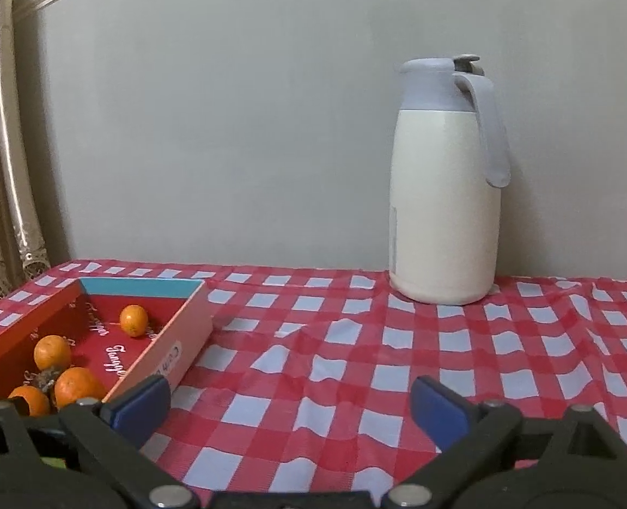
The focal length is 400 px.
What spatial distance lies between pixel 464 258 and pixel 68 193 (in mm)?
693

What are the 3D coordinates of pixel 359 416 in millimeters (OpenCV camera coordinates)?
(34, 116, 275)

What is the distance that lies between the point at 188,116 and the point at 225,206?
0.496 ft

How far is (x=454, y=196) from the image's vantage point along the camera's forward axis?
1.273 feet

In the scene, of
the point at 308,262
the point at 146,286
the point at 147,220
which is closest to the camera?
the point at 146,286

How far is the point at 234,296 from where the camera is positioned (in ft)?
1.586

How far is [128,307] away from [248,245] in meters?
0.257

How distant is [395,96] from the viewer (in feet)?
1.633

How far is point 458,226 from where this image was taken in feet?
1.304

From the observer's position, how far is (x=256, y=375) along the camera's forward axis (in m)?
0.326

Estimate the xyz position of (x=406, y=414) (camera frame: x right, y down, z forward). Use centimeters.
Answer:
(6.9, 11.6, 27.6)

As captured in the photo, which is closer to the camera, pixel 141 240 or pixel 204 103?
pixel 204 103

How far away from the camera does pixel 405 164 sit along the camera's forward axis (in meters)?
0.410

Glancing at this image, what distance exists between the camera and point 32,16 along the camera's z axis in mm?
566

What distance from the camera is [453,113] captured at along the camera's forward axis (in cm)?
36.6

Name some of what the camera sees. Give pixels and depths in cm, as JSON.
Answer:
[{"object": "tabletop", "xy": [357, 361], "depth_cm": 34.3}, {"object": "jug", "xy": [444, 187], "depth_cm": 38.9}]

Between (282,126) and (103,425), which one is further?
(282,126)

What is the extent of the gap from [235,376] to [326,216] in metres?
0.302
